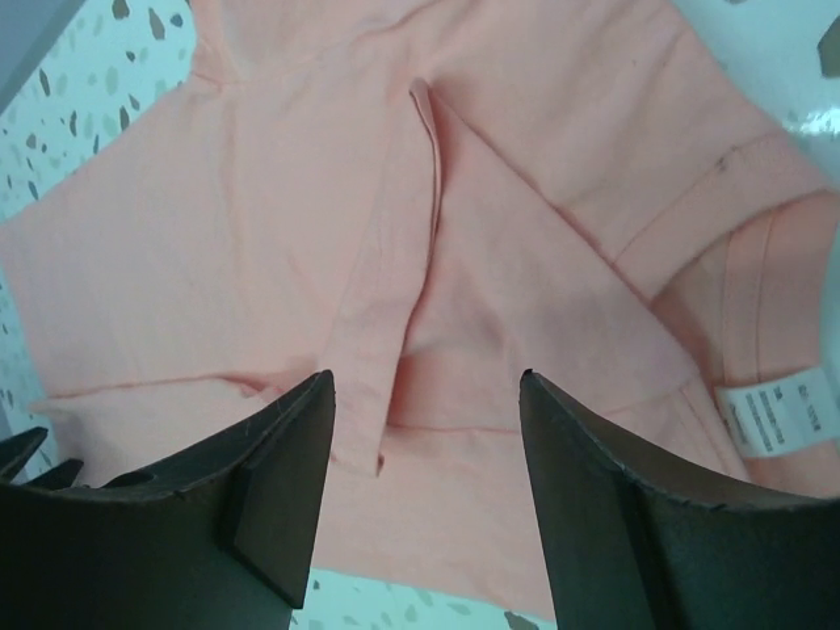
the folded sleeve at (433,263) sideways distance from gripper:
right 3 millimetres
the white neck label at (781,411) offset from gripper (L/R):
right 121 millimetres
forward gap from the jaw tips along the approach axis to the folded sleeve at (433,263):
92 millimetres
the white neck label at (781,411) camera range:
174 millimetres
